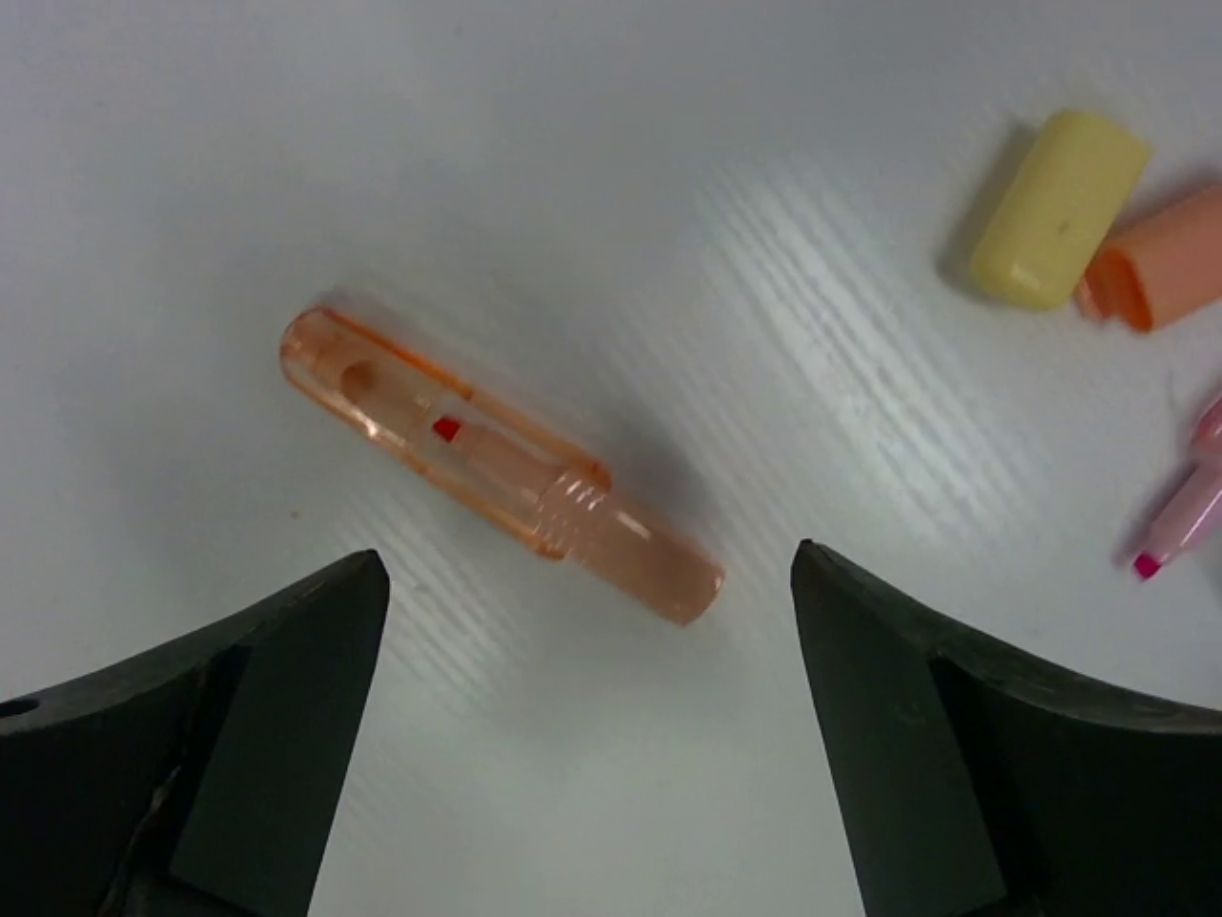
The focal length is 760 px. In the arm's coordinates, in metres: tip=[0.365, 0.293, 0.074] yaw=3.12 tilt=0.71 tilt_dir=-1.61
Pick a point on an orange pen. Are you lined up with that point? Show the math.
Orange pen: at (499, 465)
Going straight down, the gripper lands at: (591, 523)
Gap right in the image: about -0.021 m
Gap up in the image: about 0.014 m
Image right, in the arm's axes = (cos(yaw), sin(yaw)) = (cos(3.12), sin(3.12)) = (-1.000, 0.022)
Image up, in the arm's axes = (-sin(yaw), cos(yaw)) = (-0.022, -1.000)
Move = gap right * image right + gap up * image up = -0.021 * (-1.000, 0.022) + 0.014 * (-0.022, -1.000) = (0.021, -0.014) m
Goal = tip + move = (0.365, 0.293) + (0.021, -0.014) = (0.386, 0.279) m
Distance to move = sqrt(0.021^2 + (-0.014)^2) = 0.025 m
Lined up (within 0.02 m)? 0.025 >= 0.02, so no
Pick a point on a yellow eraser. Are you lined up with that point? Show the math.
Yellow eraser: at (1062, 205)
Going straight down, the gripper lands at: (591, 523)
Gap right in the image: about 0.103 m
Gap up in the image: about 0.070 m
Image right, in the arm's axes = (cos(yaw), sin(yaw)) = (cos(3.12), sin(3.12)) = (-1.000, 0.022)
Image up, in the arm's axes = (-sin(yaw), cos(yaw)) = (-0.022, -1.000)
Move = gap right * image right + gap up * image up = 0.103 * (-1.000, 0.022) + 0.070 * (-0.022, -1.000) = (-0.105, -0.068) m
Goal = tip + move = (0.365, 0.293) + (-0.105, -0.068) = (0.260, 0.225) m
Distance to move = sqrt((-0.105)^2 + (-0.068)^2) = 0.125 m
Lined up (within 0.02 m)? 0.125 >= 0.02, so no
